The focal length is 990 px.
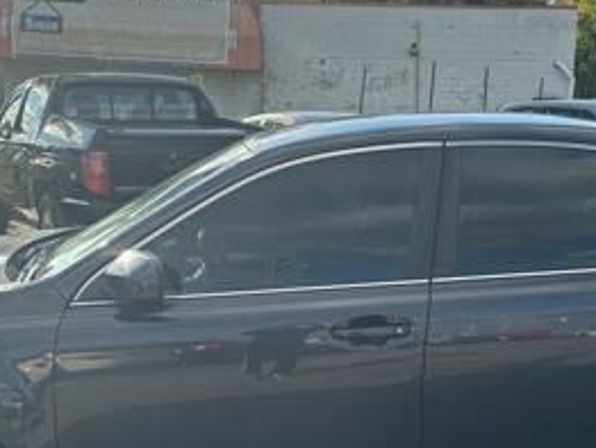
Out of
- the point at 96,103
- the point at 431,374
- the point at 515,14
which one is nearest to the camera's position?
the point at 431,374

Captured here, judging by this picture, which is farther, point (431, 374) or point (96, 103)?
point (96, 103)

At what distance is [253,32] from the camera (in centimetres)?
3234

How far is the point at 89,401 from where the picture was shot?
3.24 meters

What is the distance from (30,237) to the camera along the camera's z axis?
4.46m

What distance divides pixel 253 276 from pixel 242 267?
5 centimetres

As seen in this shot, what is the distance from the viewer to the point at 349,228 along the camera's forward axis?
3.40 metres

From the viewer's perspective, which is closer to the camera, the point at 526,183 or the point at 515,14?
the point at 526,183

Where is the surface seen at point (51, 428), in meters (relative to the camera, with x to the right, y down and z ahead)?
(-0.80, 0.67, 3.25)

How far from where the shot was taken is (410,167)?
3468mm

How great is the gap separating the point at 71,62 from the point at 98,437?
3147cm

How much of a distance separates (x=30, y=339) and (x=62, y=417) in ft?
0.89

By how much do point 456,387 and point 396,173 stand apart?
77 centimetres

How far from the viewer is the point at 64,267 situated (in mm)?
3451

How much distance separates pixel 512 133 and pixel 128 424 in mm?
1678

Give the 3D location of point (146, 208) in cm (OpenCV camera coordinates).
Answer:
(-55, -6, 366)

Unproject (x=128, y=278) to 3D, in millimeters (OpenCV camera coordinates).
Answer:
(-537, 176, 3183)

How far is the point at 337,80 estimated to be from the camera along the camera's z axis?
108 feet

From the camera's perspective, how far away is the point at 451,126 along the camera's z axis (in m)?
3.57

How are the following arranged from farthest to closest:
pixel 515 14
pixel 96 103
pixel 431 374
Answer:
pixel 515 14 > pixel 96 103 > pixel 431 374

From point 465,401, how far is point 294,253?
77cm

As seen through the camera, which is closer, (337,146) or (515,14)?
(337,146)

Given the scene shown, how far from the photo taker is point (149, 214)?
138 inches
